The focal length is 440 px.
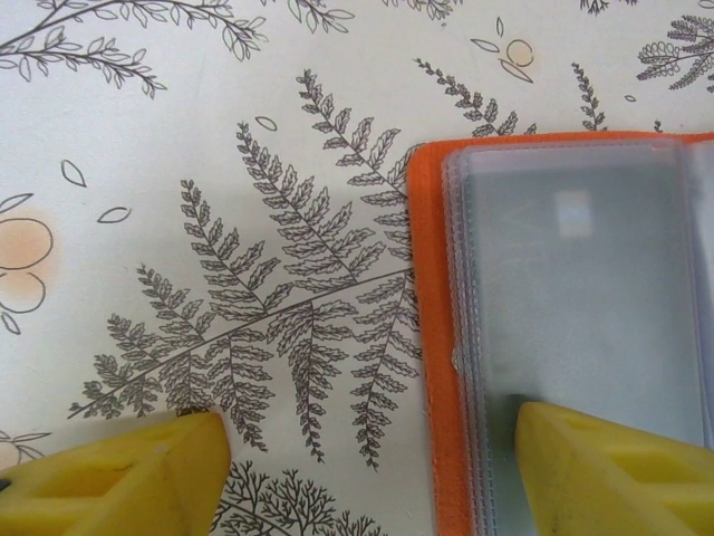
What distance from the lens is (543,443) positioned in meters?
0.079

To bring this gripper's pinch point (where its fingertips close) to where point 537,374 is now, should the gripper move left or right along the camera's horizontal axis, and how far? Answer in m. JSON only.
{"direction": "right", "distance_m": 0.039}

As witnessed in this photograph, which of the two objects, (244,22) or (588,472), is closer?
(588,472)

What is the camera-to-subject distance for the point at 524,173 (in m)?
0.101

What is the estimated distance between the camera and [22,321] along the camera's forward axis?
8.9 cm

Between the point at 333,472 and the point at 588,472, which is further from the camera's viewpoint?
the point at 333,472

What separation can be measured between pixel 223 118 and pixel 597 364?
4.08 inches

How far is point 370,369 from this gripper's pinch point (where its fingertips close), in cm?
1.3

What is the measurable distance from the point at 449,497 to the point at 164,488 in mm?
62

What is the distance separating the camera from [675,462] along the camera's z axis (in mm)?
67

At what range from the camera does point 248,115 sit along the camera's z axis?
0.327ft

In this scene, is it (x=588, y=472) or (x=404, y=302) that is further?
(x=404, y=302)

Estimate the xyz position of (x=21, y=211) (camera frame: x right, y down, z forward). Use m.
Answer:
(-0.071, -0.012, 0.091)

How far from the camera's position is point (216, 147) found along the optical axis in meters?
0.098

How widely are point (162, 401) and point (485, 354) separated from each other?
0.072 metres

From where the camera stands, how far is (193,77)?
0.098 metres

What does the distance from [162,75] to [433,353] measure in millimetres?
88

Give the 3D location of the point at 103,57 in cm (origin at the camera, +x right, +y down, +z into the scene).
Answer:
(-5.7, -4.7, 9.5)

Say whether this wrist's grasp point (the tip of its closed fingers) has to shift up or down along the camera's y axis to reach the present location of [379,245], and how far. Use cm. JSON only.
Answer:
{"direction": "up", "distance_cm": 4.0}

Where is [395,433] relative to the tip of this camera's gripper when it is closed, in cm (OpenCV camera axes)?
(0.6, 0.4, 0.7)

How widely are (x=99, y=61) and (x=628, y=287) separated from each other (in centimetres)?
13.2

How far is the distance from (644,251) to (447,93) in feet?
0.201

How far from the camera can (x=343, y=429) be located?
3.89 inches

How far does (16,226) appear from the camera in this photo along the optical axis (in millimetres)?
90

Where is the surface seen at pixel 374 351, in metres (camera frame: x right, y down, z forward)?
(0.003, 0.019, 0.101)
